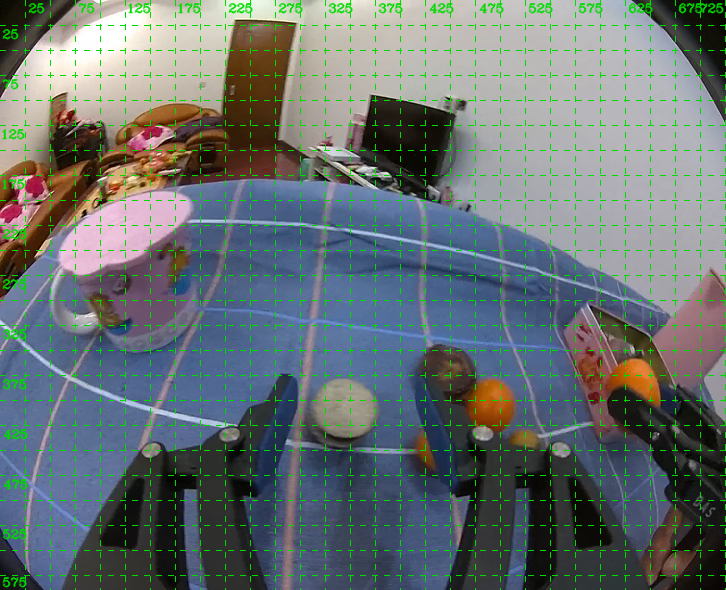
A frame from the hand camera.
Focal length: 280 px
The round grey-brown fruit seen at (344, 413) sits 129 millimeters from the camera.
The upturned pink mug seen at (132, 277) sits 117 millimeters from the camera.
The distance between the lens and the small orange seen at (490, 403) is 150 millimeters.
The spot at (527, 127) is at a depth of 920 millimeters.
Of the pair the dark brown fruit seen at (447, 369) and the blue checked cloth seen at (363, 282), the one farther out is the blue checked cloth.
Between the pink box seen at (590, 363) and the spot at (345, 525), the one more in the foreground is the spot at (345, 525).
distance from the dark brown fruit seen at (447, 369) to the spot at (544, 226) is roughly 1258 millimeters
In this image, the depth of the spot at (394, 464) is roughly 139 millimeters.
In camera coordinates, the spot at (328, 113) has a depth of 2358 millimeters.
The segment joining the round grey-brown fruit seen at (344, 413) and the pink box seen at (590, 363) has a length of 258 millimeters.
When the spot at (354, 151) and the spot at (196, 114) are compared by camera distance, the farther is the spot at (196, 114).
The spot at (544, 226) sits 1027 millimeters from the camera.
